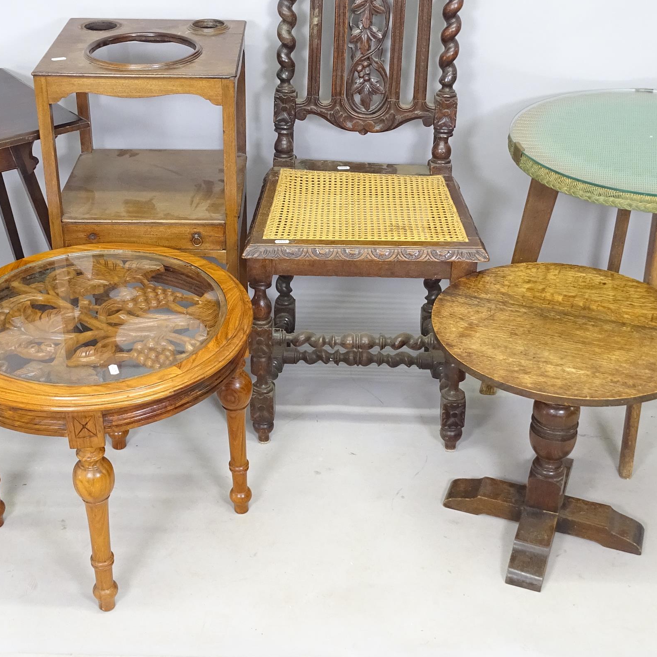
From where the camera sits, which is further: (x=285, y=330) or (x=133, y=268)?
(x=285, y=330)

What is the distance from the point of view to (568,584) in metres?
2.27

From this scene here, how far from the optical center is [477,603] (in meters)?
2.20

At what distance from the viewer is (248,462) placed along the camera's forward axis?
2.49 m

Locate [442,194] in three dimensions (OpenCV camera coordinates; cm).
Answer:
(31, -37, 261)

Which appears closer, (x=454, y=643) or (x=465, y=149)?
(x=454, y=643)

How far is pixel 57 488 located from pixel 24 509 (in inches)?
4.1

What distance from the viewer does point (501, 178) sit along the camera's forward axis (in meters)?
3.01

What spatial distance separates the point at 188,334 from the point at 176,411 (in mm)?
182

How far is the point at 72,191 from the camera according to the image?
2.54 metres

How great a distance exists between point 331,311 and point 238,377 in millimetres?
1055

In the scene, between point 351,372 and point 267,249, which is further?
point 351,372

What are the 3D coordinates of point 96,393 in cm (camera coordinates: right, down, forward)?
(-46, 13, 188)

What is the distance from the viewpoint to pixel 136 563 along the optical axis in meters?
2.28

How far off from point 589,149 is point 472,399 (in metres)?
0.88

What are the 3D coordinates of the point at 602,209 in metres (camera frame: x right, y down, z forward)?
(0.89, -0.39, 3.10)

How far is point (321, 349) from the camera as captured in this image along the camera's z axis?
107 inches

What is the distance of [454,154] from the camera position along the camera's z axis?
9.77ft

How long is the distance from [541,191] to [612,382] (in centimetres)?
75

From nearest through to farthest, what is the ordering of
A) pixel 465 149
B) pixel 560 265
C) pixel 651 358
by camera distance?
pixel 651 358 → pixel 560 265 → pixel 465 149

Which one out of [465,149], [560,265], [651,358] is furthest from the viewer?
[465,149]

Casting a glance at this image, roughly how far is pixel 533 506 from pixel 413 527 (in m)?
0.30

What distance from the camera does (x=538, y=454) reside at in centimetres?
232
